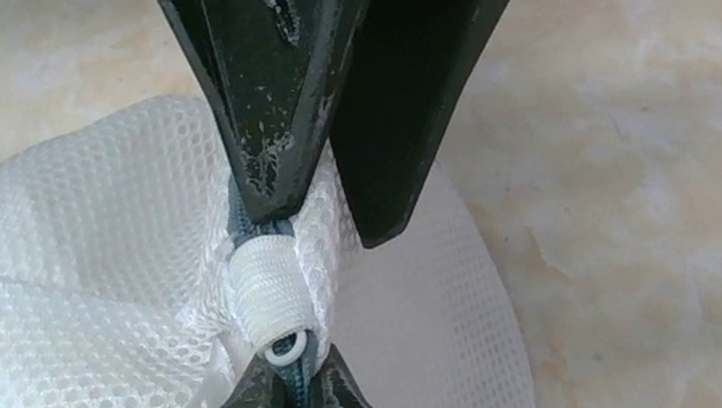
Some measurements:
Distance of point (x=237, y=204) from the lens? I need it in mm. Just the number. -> 142
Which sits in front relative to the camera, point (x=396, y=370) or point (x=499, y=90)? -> point (x=396, y=370)
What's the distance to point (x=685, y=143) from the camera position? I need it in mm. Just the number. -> 301
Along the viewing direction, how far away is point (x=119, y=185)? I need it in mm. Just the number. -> 191
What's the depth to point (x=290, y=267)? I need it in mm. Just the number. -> 131
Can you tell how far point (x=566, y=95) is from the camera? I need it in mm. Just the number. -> 316
